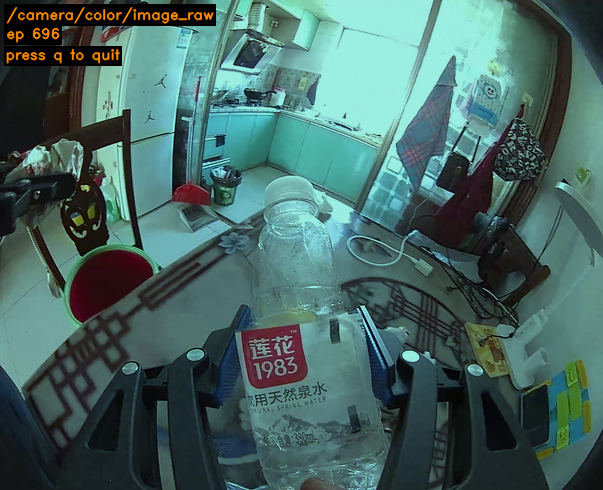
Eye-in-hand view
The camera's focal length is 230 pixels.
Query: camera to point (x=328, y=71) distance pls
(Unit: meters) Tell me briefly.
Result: Depth: 2.37 meters.
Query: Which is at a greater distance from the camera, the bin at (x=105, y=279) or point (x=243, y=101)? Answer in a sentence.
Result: The farther one is point (x=243, y=101).
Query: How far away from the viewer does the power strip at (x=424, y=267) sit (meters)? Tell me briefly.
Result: 0.54 meters, roughly.
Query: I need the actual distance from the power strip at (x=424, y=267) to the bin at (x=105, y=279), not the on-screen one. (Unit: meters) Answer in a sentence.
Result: The distance is about 0.82 meters.
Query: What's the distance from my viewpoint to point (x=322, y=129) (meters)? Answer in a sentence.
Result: It's about 2.37 meters away.
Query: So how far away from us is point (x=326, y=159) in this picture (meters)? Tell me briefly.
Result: Looks like 2.54 meters.
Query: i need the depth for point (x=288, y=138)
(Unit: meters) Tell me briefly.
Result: Somewhere near 2.58 meters.
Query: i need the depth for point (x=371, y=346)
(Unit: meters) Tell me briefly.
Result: 0.09 meters, roughly.
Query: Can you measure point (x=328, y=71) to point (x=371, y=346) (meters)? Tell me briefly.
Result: Approximately 3.37 meters.
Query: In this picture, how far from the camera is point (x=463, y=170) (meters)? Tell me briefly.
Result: Maybe 0.80 meters.
